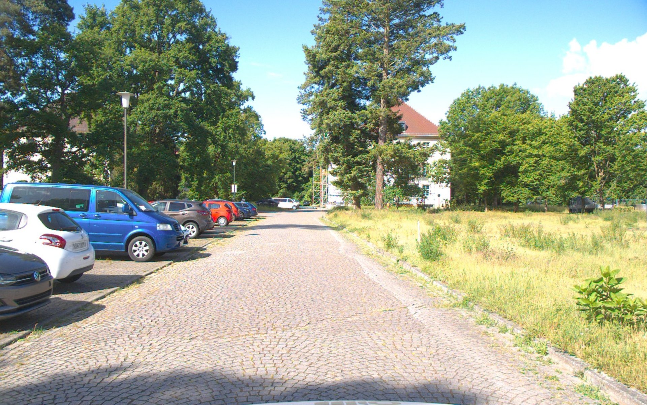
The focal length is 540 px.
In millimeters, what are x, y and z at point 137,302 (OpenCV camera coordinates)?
(-2995, 1547, 8526)

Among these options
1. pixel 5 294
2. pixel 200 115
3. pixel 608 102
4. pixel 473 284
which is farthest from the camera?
pixel 200 115

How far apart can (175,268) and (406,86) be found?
43.1 m

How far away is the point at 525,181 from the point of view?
5438 cm

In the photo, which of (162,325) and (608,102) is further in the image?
(608,102)

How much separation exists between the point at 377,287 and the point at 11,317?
5.73 meters

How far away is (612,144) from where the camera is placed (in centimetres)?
4625

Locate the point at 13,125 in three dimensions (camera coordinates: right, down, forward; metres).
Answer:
(-26.25, -5.85, 45.31)

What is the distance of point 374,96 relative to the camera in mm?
56562

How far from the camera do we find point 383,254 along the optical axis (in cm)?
1677

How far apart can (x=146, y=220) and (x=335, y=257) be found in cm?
522

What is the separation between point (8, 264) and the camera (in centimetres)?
687

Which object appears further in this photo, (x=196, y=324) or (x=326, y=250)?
(x=326, y=250)

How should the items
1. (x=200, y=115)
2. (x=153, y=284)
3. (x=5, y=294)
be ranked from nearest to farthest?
(x=5, y=294)
(x=153, y=284)
(x=200, y=115)

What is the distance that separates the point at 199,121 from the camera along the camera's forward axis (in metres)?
73.3

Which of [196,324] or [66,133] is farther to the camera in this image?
[66,133]

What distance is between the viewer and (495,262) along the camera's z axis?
1202cm

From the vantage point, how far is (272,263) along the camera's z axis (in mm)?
13325

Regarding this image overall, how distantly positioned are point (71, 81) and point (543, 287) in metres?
51.8

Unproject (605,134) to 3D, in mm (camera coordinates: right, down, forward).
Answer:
(22060, -4924, 43458)

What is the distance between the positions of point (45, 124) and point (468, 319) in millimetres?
46861

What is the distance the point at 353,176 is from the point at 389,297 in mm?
46230

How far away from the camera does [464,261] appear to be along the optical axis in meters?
11.0
